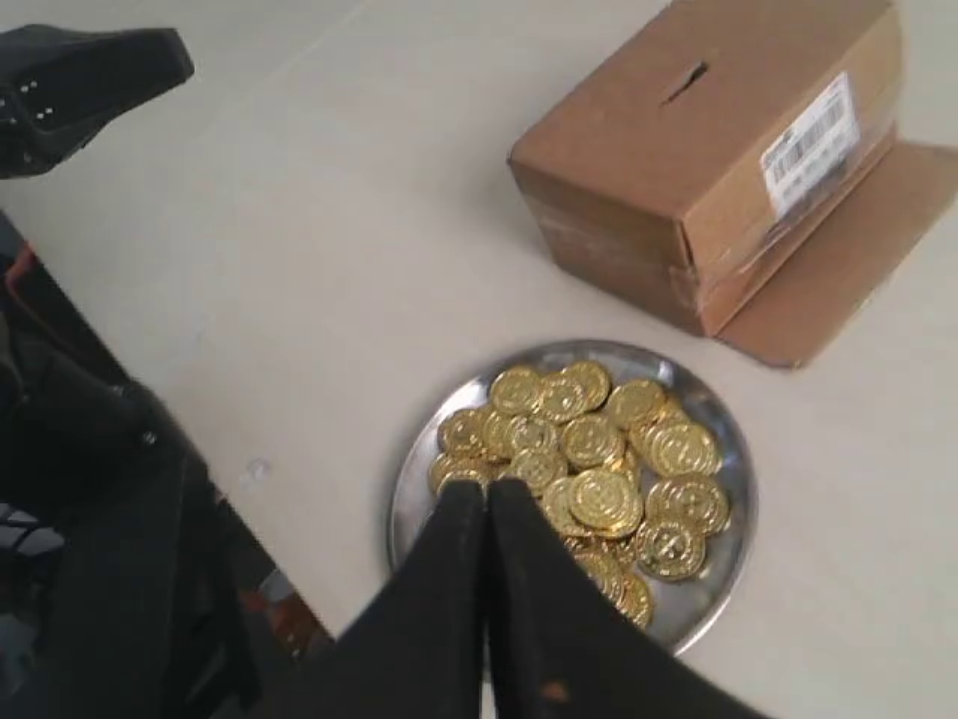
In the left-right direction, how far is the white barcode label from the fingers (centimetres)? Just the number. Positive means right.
19.3
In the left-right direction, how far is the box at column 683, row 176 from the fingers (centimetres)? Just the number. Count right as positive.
10.6
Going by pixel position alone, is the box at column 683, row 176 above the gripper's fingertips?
yes
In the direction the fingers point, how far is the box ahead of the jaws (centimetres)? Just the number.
27.4
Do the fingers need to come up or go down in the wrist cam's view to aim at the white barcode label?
up
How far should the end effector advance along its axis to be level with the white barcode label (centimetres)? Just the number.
31.7
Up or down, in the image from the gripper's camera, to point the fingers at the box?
up
